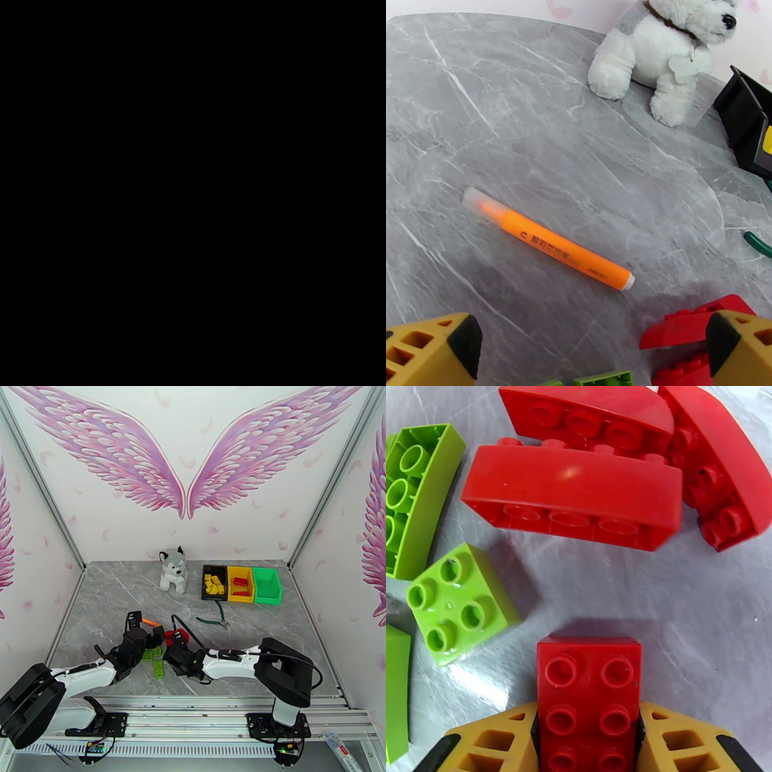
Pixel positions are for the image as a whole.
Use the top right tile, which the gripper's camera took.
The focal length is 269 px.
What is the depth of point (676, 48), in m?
0.24
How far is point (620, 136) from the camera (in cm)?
27.1
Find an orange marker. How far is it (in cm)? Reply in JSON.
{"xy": [552, 241], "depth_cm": 17.3}
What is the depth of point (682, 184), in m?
0.26
